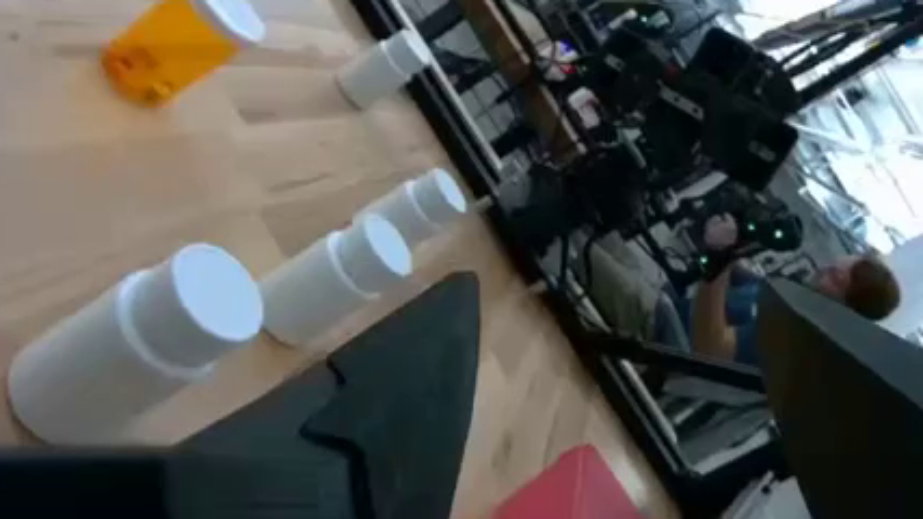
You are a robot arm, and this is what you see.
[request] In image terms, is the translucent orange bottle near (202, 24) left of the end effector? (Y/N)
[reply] Y
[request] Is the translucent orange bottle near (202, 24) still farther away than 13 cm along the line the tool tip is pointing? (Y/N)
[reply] Y
